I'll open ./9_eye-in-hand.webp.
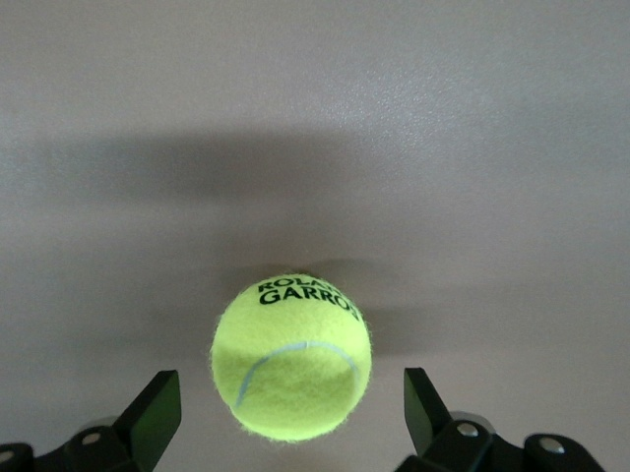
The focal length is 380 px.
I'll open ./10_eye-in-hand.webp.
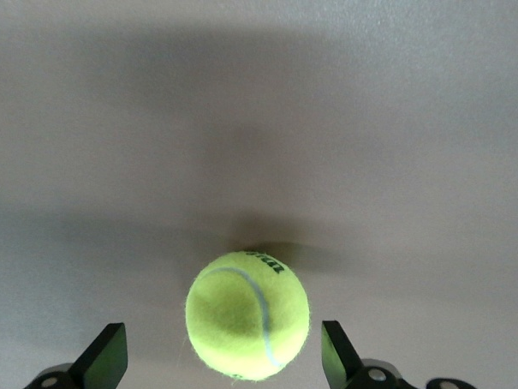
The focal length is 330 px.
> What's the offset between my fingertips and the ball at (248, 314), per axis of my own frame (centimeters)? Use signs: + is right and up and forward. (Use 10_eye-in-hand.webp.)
+1.2, +1.1, -0.8
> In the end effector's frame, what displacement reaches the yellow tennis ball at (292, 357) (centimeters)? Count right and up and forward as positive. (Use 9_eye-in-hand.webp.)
+0.2, +1.8, -2.2
